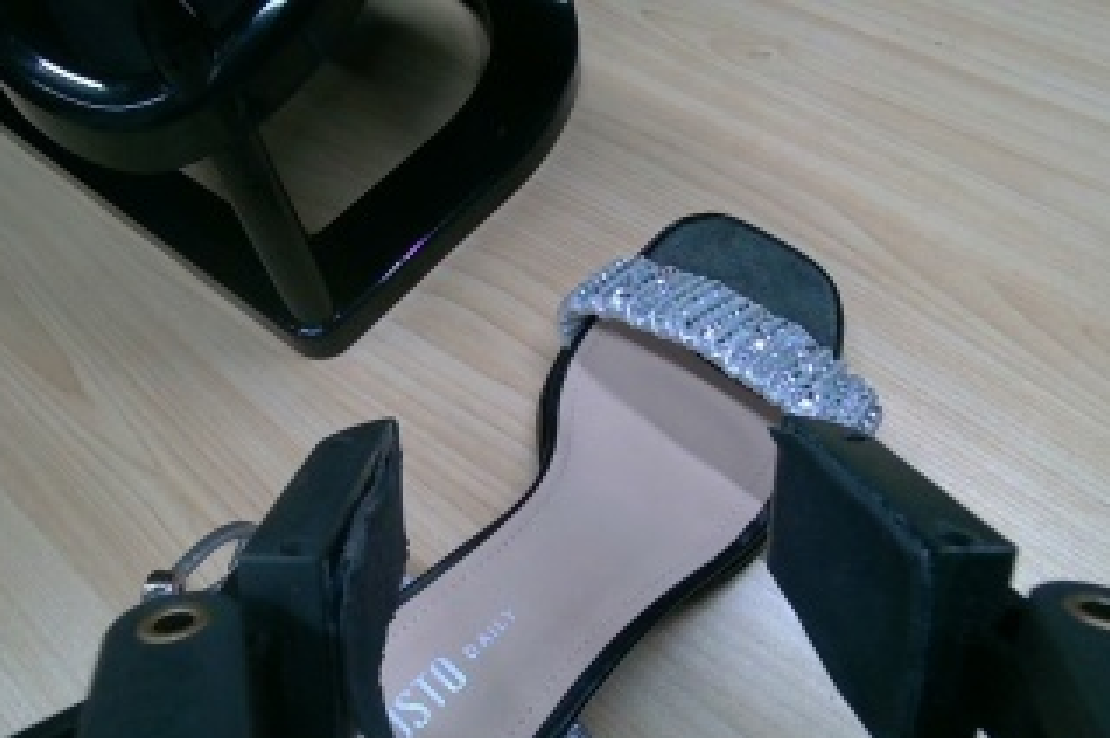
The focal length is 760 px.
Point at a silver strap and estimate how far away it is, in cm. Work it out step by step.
Location: (639, 292)
Endpoints: (578, 290), (871, 386)
Size in the image = √((871 - 578)² + (386 - 290)²) = 308 px
True size ≈ 8.9 cm
Distance from the camera = focal length · true size / size in the image = 760 · 8.9 / 308 = 22.0 cm
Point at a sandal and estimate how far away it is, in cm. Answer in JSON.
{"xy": [635, 526], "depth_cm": 20.8}
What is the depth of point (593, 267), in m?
0.28
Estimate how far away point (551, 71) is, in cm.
32.4
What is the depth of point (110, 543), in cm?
24.3
